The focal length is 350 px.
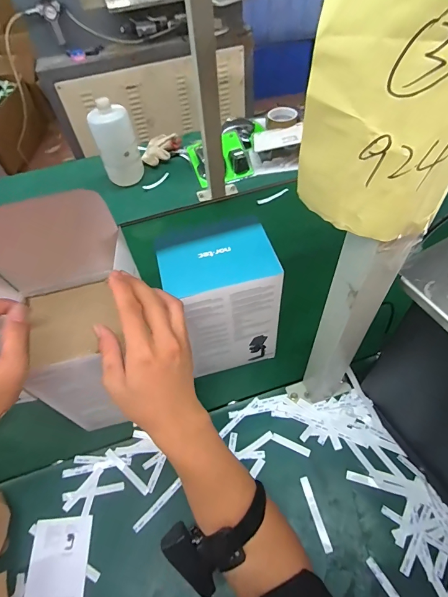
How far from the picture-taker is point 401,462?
0.497m

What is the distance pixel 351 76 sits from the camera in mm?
176

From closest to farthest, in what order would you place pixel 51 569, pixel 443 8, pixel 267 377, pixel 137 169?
pixel 443 8 → pixel 51 569 → pixel 267 377 → pixel 137 169

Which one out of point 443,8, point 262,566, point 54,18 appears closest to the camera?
point 443,8

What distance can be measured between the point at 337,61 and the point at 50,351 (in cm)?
39.8

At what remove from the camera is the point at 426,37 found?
15.6 centimetres

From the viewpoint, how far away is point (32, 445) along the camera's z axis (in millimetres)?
642

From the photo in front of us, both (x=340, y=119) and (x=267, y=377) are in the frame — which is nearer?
(x=340, y=119)

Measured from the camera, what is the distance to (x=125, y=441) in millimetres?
538

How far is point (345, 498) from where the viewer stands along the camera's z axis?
0.478 meters

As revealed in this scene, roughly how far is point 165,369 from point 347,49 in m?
0.268

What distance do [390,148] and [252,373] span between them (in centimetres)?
47.0

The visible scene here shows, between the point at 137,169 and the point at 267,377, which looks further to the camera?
the point at 137,169

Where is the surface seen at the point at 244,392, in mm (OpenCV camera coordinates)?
(35, 164, 605)

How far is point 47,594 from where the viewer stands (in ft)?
1.424

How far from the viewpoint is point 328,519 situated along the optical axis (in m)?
0.460

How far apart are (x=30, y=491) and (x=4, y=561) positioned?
8.2cm

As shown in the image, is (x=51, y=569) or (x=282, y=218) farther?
(x=282, y=218)

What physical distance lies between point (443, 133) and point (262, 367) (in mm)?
477

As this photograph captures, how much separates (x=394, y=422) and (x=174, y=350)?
368 mm

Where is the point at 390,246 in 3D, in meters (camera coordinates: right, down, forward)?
(0.128, -0.040, 0.266)

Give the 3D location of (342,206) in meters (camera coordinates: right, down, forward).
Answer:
(0.083, -0.065, 0.244)

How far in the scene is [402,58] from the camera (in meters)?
0.164
